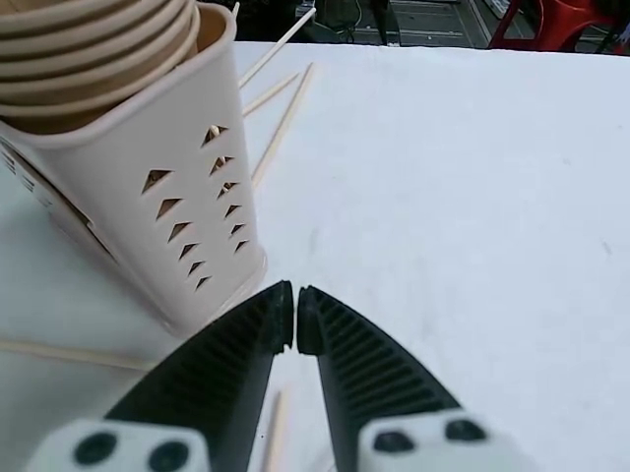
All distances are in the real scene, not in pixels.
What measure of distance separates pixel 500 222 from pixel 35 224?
0.314 meters

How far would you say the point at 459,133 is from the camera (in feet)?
1.177

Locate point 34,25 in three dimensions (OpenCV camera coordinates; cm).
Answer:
(-5.9, -4.4, 9.6)

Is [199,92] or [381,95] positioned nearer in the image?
[199,92]

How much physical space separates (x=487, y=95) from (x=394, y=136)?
0.341ft

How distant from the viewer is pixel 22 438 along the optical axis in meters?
0.218

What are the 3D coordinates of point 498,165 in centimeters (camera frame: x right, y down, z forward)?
(14.3, -4.8, 34.0)

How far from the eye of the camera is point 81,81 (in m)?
0.109

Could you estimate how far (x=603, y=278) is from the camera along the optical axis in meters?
0.284

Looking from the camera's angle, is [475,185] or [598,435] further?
[475,185]

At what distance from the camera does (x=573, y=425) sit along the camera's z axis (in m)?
0.231

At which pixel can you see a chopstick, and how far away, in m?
(69,352), 0.243 m

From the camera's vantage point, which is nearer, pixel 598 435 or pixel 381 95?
pixel 598 435

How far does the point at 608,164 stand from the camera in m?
0.347

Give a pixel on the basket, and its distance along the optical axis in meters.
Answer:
[148,187], 0.150 meters

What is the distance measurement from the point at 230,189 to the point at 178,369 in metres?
0.108

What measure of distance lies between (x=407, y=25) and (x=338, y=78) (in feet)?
4.773

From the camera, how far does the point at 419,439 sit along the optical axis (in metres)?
0.074

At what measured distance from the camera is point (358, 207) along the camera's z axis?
0.309 m
